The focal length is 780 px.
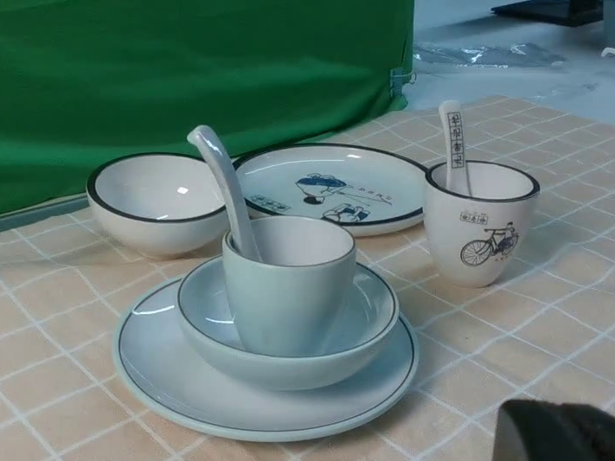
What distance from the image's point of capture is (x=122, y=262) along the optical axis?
1.871 ft

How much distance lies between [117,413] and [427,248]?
0.969ft

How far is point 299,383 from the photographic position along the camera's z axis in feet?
1.333

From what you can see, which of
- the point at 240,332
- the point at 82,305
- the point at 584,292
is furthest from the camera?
the point at 584,292

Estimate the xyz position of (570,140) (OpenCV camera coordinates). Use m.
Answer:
(0.286, -0.098, 0.878)

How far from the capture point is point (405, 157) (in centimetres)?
74.3

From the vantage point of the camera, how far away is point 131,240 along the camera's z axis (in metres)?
0.543

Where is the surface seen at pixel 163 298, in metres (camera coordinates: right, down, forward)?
(-0.093, 0.044, 0.497)

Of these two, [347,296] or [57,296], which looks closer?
[347,296]

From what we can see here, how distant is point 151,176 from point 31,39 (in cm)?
14.8

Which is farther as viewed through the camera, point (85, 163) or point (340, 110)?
point (340, 110)

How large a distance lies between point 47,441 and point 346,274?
0.589 ft

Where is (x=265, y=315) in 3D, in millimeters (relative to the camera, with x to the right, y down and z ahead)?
(-22, 45, 409)

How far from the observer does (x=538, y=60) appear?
1.192m

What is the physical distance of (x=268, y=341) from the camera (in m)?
0.418

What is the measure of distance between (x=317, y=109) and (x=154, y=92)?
0.207 metres

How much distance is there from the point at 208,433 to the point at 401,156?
419 millimetres

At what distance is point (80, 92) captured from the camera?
2.167 ft

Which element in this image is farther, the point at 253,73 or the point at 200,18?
the point at 253,73

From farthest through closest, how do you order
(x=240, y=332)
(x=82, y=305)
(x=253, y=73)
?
(x=253, y=73)
(x=82, y=305)
(x=240, y=332)

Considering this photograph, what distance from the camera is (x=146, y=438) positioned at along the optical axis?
16.00 inches

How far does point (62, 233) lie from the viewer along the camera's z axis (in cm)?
60.8

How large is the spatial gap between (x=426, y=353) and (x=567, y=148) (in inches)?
17.49
